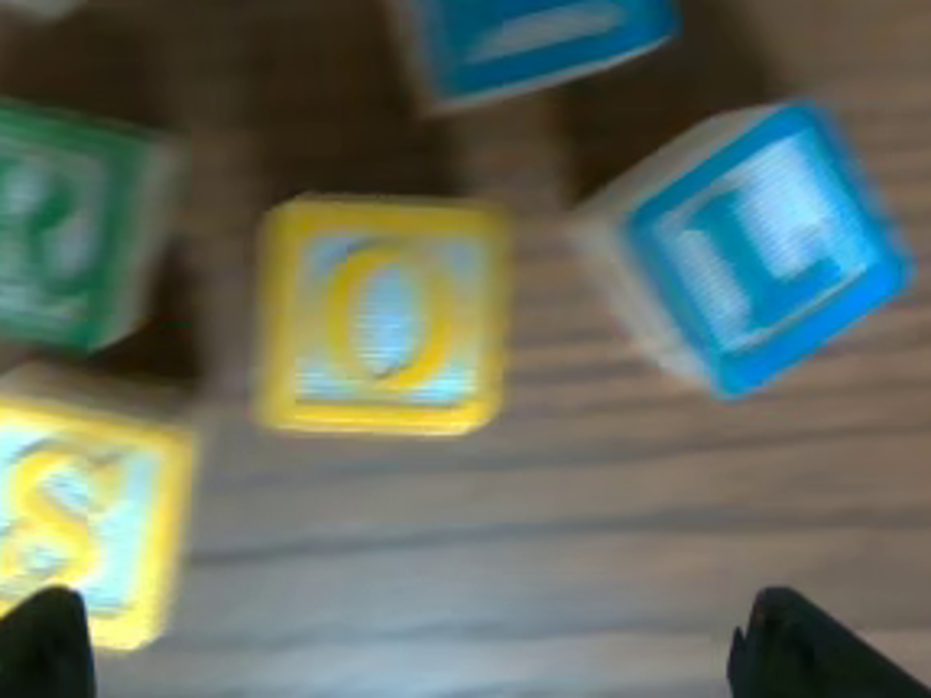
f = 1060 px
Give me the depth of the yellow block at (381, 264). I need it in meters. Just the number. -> 0.137
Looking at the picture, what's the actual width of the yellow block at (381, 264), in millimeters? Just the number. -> 31
